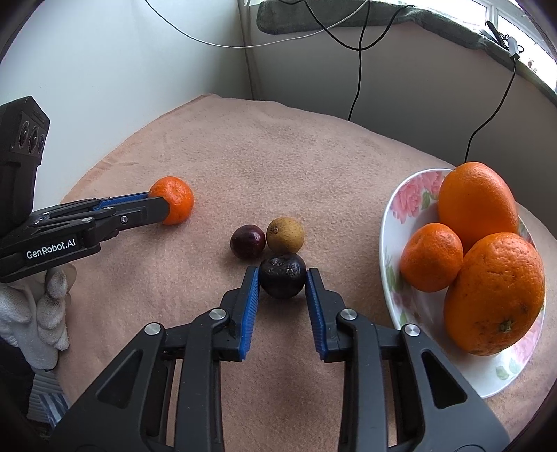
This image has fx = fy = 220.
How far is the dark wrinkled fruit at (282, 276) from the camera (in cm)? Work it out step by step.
Actual span ~ 2.4 cm
Opposite edges: (278, 256), (288, 298)
Span in pixels = sqrt((288 - 278)**2 + (298 - 256)**2) = 43 px
Depth = focal length * actual span / span in pixels = 220 * 2.4 / 43 = 12.3 cm
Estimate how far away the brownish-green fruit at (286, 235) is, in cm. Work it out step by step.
Actual span ~ 2.4 cm
Opposite edges: (266, 235), (304, 235)
Span in pixels = 304 - 266 = 38 px
Depth = focal length * actual span / span in pixels = 220 * 2.4 / 38 = 13.9 cm
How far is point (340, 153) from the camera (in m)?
0.21
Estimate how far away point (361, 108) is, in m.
0.34
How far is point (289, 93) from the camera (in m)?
0.41
